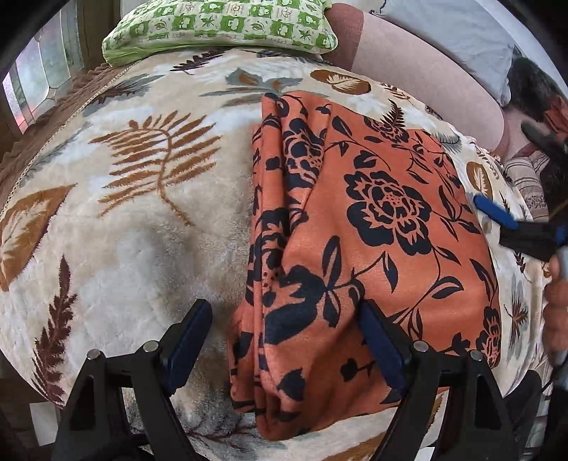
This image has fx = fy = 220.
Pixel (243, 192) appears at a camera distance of 15.9cm.
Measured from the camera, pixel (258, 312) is 9.3cm away.
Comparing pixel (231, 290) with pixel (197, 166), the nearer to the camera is pixel (231, 290).
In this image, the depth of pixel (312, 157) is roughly 12.7cm.
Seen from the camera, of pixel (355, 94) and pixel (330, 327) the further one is pixel (355, 94).
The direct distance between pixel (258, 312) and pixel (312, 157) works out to 9.5cm.
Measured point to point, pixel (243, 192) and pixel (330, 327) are 11.6cm apart.
